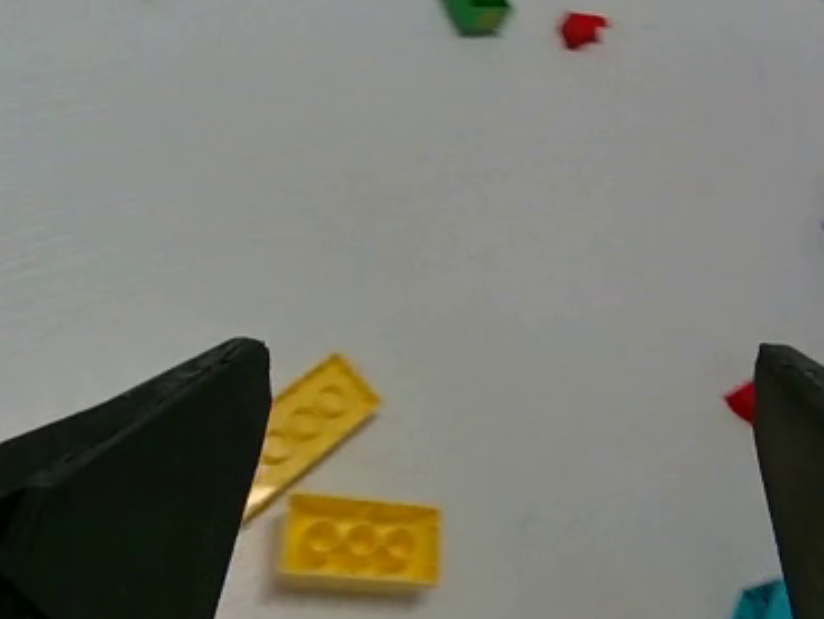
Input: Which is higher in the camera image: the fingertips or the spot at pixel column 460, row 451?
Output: In the camera image, the fingertips appear higher than the spot at pixel column 460, row 451.
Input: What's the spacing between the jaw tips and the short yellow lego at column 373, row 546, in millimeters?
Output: Distance is 222 mm.
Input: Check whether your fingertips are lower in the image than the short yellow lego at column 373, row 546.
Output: No.
